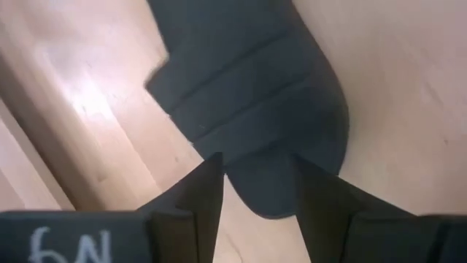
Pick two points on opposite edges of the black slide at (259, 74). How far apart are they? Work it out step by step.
Physical size ≈ 9.8 cm
Edges: (185, 136), (310, 33)
Size in pixels = √((310 - 185)² + (136 - 33)²) = 162 px
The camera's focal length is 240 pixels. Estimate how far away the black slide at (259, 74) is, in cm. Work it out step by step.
Depth = focal length · physical size / size in pixels = 240 · 9.8 / 162 = 14.5 cm
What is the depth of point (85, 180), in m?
0.304
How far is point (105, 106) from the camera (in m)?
0.247
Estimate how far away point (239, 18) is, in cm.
13.1
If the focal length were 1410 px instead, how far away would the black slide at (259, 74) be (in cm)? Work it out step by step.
Depth = focal length · physical size / size in pixels = 1410 · 9.8 / 162 = 85.3 cm
